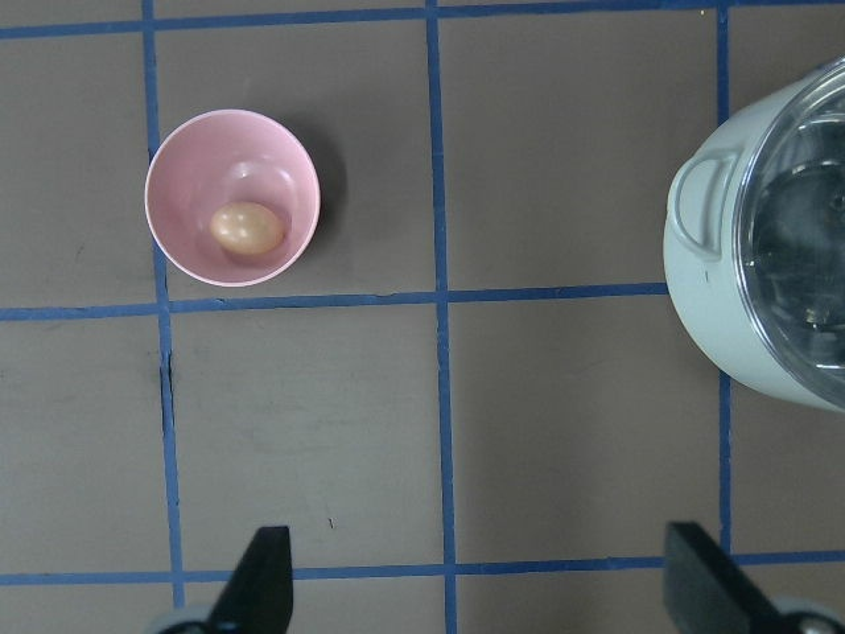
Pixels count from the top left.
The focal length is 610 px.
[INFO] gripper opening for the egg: 6.0 centimeters
